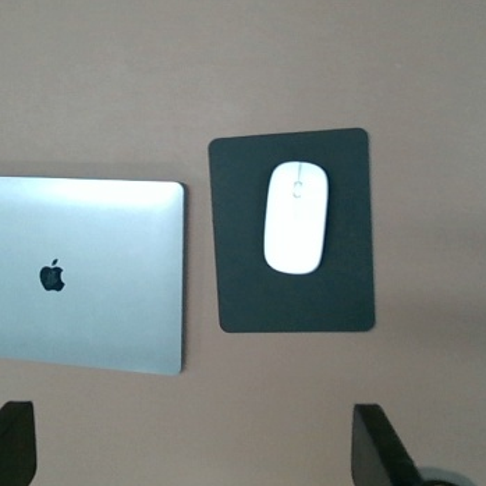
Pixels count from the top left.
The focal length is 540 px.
Query: what's the in-plane offset to the white mouse from the tool tip's line
Report lengths in cm.
Result: 8.0 centimetres to the right, 7.3 centimetres up.
